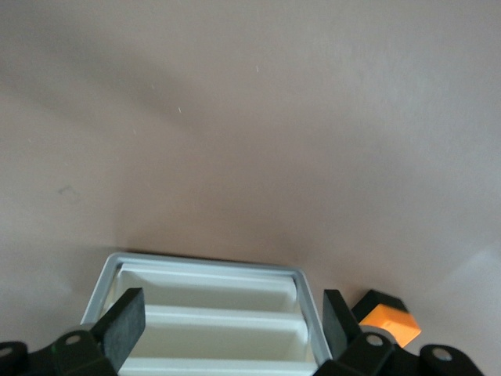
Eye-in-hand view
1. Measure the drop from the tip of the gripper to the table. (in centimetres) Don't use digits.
Twenty-three centimetres.
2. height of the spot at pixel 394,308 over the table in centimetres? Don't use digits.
Three centimetres.
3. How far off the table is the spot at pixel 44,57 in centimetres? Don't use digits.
Zero centimetres.
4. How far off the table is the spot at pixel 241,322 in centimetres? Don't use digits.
Nine centimetres.
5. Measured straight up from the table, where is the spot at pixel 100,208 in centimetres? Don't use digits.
Zero centimetres.
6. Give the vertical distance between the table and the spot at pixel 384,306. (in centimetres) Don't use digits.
Three centimetres.
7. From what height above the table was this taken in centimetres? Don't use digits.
Thirty-four centimetres.
